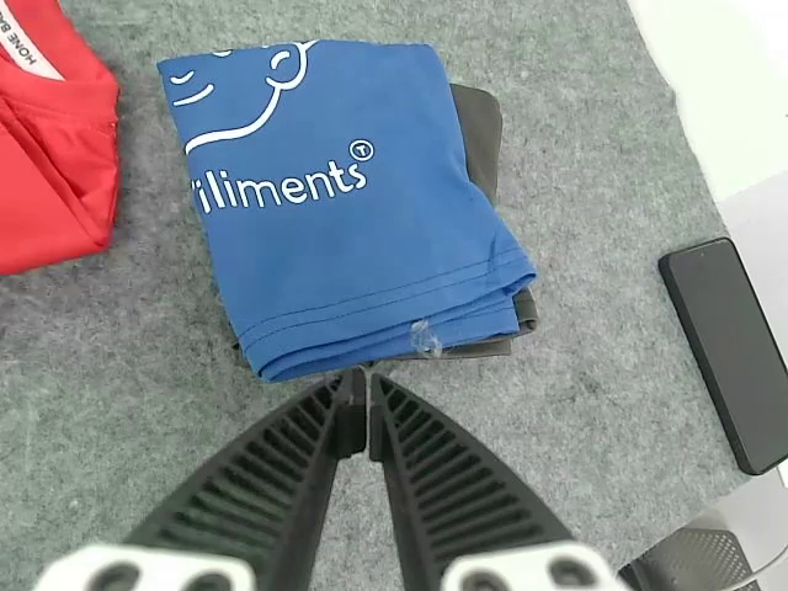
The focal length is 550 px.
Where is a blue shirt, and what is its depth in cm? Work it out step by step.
Position in the image: (331, 246)
Edge pixels: (312, 40), (397, 356)
Size in the image = √((397 − 312)² + (356 − 40)²) = 327 px
Real size ≈ 16.9 cm
Distance = focal length × real size ÷ size in the image = 550 × 16.9 ÷ 327 = 28.4 cm
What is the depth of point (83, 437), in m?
0.23
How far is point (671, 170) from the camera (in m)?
0.45
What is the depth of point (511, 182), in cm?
37.1
